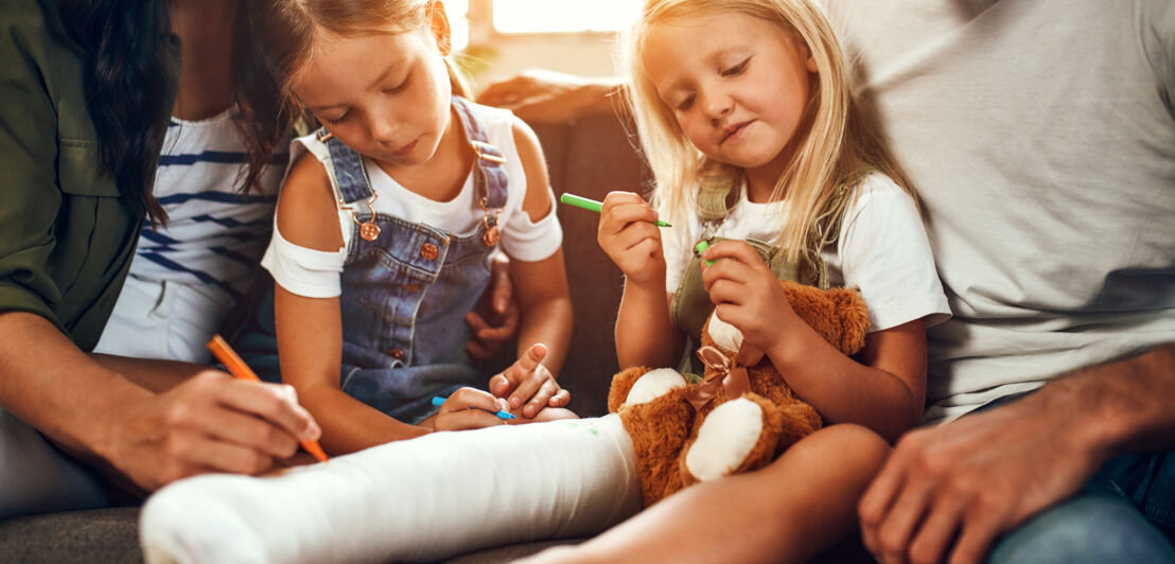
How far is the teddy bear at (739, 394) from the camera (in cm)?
81.0
